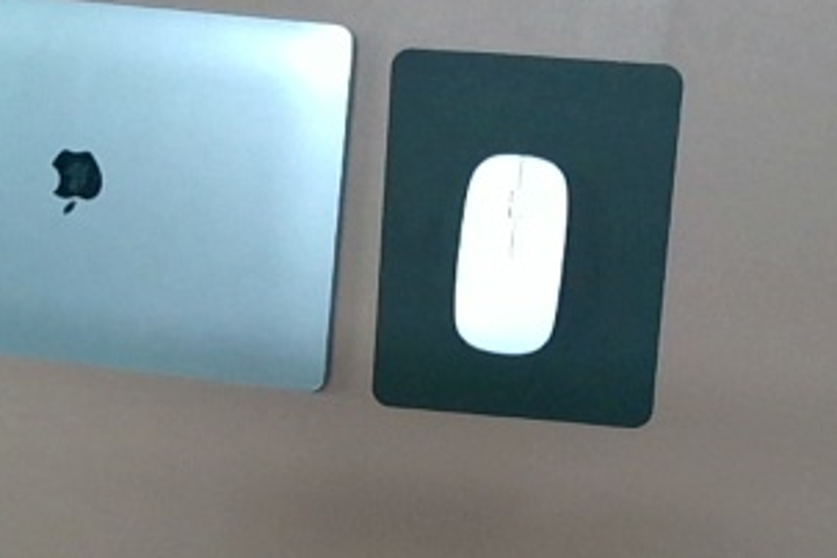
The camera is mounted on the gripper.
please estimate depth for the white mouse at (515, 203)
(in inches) Depth: 23.9 inches.
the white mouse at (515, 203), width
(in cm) 5.8 centimeters or so.
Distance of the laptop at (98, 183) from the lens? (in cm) Approximately 62.0 centimeters.
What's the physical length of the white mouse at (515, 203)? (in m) 0.114 meters, roughly.
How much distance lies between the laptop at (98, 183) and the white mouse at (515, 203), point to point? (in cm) roughly 24.1 centimeters
